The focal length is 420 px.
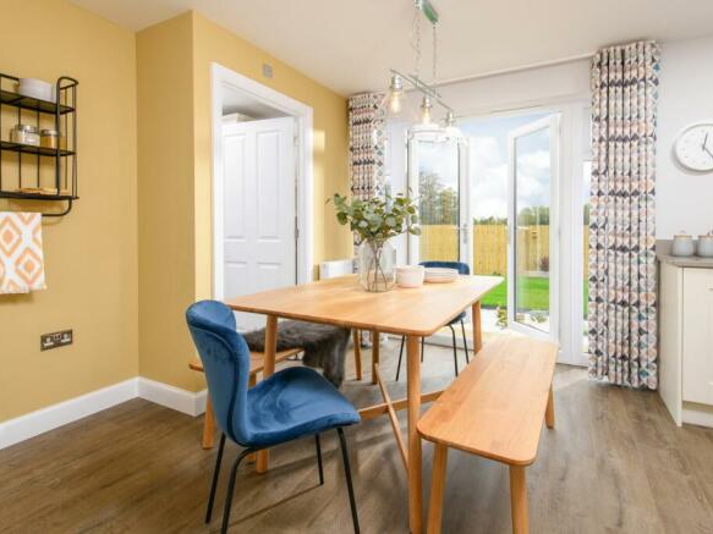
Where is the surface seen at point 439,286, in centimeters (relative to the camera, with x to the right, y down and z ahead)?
(46, 11, 230)

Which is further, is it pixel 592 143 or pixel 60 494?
pixel 592 143

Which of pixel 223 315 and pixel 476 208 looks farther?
pixel 476 208

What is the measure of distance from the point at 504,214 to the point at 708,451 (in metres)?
3.21

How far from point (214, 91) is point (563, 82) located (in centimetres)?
265

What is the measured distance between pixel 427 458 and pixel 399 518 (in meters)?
0.48

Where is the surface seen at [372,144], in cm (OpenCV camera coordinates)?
(15, -117, 399)

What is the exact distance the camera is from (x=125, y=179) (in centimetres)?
280

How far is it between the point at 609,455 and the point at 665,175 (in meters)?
2.07

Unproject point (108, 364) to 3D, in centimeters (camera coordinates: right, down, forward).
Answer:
(-161, 63, 274)

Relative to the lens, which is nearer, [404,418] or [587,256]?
[404,418]

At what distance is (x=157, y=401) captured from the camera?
9.14 ft

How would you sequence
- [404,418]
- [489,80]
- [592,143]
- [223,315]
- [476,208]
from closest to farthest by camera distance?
[223,315] → [404,418] → [592,143] → [489,80] → [476,208]

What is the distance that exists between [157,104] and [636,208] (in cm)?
333

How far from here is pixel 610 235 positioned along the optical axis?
2.99 meters

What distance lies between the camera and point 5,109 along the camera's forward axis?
2.23 metres

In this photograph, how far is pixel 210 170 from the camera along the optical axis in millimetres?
2712

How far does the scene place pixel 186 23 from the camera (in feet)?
8.48

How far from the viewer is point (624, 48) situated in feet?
9.59

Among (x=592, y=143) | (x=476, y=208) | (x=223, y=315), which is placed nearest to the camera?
(x=223, y=315)

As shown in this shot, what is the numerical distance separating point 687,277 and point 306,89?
10.1 ft

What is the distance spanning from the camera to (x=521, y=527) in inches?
49.2

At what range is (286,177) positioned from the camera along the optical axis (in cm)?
370
